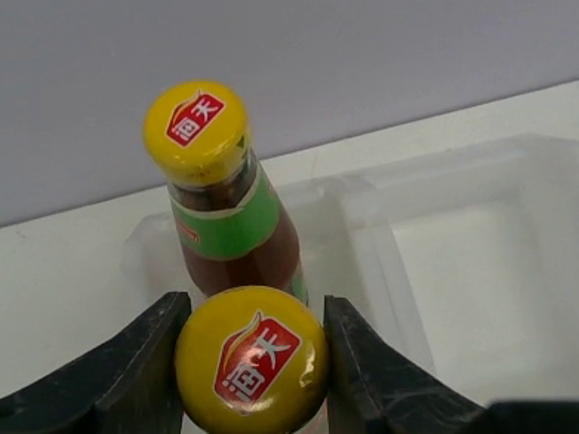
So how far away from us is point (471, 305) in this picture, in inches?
14 in.
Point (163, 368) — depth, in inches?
4 in.
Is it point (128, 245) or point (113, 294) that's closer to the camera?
Point (128, 245).
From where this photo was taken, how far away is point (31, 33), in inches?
10 in.
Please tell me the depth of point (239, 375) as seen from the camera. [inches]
4 in.
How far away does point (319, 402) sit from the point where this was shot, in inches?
5 in.
